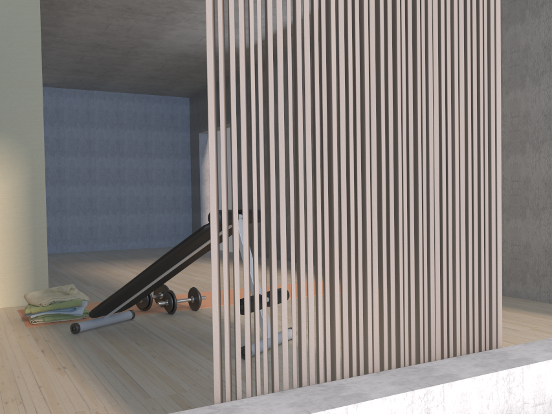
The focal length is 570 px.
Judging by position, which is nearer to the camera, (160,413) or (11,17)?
(160,413)

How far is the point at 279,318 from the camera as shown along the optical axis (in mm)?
3853

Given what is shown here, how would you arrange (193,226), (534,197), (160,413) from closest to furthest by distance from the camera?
(160,413) → (534,197) → (193,226)

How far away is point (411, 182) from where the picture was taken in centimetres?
183

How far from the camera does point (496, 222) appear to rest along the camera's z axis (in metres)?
2.04

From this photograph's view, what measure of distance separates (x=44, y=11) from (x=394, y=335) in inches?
215

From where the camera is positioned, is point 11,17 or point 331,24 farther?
point 11,17

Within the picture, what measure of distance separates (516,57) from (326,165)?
11.3ft

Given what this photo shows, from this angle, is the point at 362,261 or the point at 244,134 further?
the point at 362,261

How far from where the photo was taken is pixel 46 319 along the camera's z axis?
150 inches

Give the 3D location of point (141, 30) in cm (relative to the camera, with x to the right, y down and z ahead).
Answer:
(-153, -201, 657)

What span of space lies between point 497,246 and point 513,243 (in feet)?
8.90

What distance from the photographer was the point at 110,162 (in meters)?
10.0

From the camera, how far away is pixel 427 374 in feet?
5.59

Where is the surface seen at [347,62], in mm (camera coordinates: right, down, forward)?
(214, -430, 1719)

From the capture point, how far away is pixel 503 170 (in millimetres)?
4586

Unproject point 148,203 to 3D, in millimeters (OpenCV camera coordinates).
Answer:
(-2304, -63, 10364)

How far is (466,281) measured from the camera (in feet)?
6.47

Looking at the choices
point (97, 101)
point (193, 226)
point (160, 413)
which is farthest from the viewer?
point (193, 226)

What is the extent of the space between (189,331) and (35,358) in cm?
91

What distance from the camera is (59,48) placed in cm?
725

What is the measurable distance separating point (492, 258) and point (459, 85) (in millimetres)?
607

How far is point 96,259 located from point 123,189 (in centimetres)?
205
